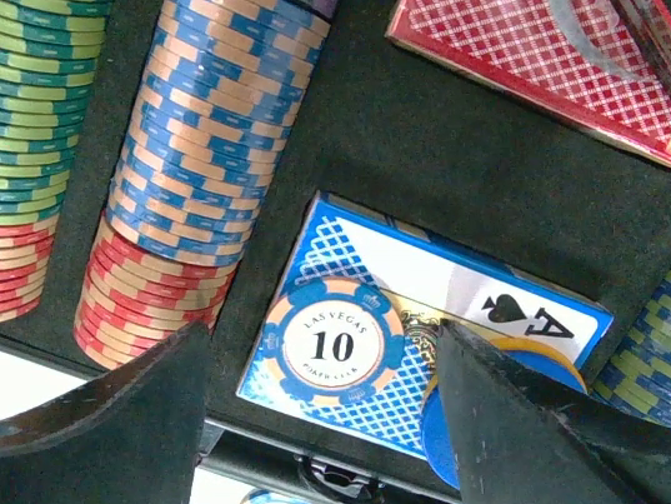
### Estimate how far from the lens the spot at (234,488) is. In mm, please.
245 mm

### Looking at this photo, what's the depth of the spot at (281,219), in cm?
14.9 cm

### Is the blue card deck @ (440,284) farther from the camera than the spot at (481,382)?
yes

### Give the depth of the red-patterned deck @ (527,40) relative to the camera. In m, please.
0.129 m

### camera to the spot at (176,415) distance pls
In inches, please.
4.3 in

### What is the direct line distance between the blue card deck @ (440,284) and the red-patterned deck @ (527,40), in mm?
64 mm

